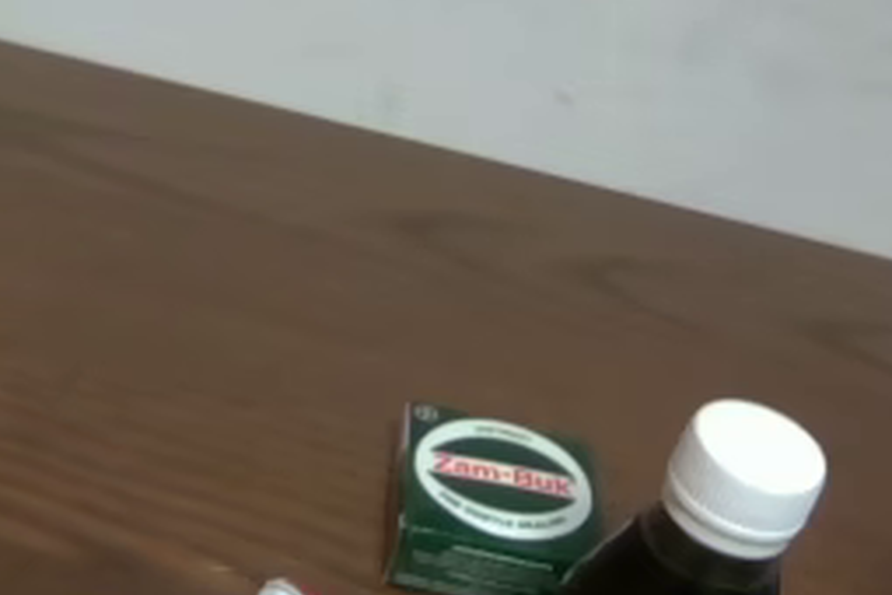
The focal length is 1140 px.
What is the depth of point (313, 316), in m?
0.46
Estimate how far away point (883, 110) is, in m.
0.57
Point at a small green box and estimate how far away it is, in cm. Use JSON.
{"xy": [501, 523], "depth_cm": 33.3}
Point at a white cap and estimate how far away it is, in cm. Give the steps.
Pixel: (743, 495)
Endpoints: (710, 547), (776, 415)
Span in the image = sqrt((776 - 710)^2 + (547 - 415)^2) = 148 px
Real span ≈ 3.2 cm
Distance from the camera = focal length * real span / span in the image = 1140 * 3.2 / 148 = 24.6 cm
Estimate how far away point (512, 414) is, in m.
0.43
